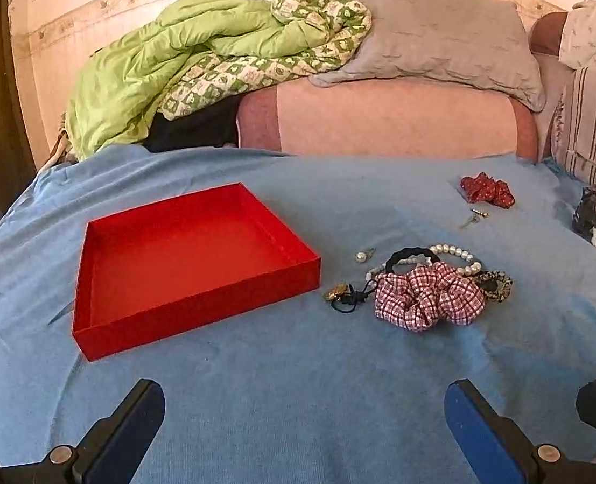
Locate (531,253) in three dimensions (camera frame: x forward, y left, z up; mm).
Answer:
(369, -316, -5)

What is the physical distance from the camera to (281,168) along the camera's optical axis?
647mm

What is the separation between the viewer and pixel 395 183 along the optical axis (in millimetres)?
567

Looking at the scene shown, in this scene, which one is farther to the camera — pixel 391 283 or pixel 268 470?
pixel 391 283

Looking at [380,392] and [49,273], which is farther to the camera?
[49,273]

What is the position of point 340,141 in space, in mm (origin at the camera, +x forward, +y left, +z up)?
(757, -99, 240)

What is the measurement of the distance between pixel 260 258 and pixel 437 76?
68.7 cm

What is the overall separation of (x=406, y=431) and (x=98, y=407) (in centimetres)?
23.4

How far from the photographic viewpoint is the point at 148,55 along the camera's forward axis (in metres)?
0.674

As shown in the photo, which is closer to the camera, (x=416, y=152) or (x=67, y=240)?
(x=67, y=240)

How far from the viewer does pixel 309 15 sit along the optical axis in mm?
654

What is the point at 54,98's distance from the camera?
92.9 cm

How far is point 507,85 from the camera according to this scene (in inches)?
27.72

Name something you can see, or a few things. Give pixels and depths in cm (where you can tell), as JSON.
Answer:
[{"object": "plaid scrunchie", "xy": [427, 298], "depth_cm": 24.9}, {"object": "black hair tie", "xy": [408, 255]}, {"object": "empty red tray", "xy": [200, 298], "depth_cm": 26.9}, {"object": "red scrunchie", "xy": [489, 189], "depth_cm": 48.1}, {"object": "green quilt", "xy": [178, 61], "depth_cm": 72.6}, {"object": "grey pillow", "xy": [437, 40], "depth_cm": 68.5}]

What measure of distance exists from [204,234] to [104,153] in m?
0.483

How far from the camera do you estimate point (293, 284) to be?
1.020ft

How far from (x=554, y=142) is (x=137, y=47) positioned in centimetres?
114.7

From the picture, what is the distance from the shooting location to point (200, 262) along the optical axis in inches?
14.47
